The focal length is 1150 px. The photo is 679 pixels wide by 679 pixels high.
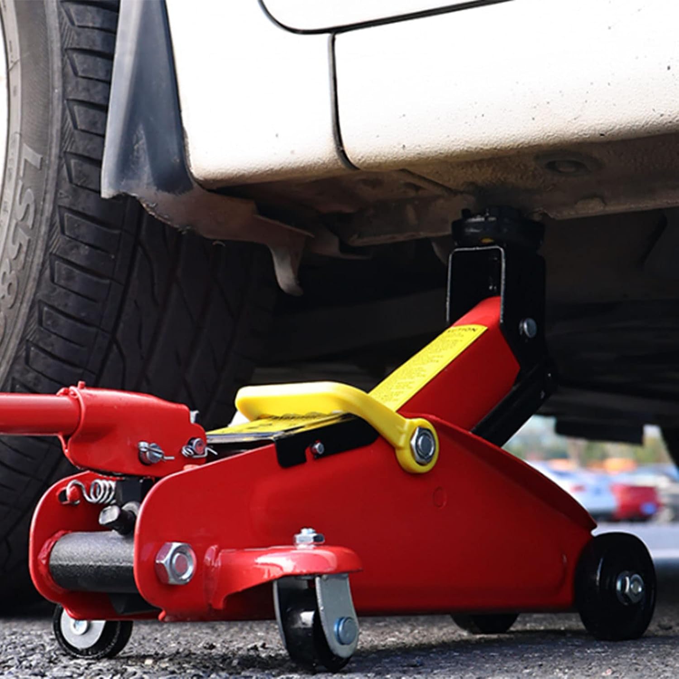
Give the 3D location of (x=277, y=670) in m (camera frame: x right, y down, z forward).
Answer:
(-0.07, 0.35, 1.22)

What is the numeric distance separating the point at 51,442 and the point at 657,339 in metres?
1.26

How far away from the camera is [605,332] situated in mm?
2391

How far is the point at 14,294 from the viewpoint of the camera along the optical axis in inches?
66.2

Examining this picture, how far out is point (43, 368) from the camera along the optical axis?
168 centimetres

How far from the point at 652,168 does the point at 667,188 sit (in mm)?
36

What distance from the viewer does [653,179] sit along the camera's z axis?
1.49m

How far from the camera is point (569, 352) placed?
262 centimetres

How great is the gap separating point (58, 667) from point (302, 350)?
44.1 inches

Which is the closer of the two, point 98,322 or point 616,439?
point 98,322

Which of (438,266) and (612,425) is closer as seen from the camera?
(438,266)

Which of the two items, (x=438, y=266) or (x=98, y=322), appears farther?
(x=438, y=266)

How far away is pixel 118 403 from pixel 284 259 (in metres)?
0.64

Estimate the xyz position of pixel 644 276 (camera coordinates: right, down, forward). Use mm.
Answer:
(514, -106, 1938)

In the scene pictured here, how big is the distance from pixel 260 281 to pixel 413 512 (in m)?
0.70

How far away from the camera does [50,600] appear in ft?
4.15

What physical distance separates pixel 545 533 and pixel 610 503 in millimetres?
15115

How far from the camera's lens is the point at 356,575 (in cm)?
125

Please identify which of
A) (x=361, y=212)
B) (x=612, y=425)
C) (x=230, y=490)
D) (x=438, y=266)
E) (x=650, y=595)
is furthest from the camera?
(x=612, y=425)

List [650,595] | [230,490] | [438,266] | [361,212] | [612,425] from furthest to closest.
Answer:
[612,425] → [438,266] → [361,212] → [650,595] → [230,490]

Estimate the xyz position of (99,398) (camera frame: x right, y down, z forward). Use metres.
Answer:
(-0.24, 0.06, 1.16)

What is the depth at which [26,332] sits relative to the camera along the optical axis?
1.68m

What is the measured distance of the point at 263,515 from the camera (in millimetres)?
1217
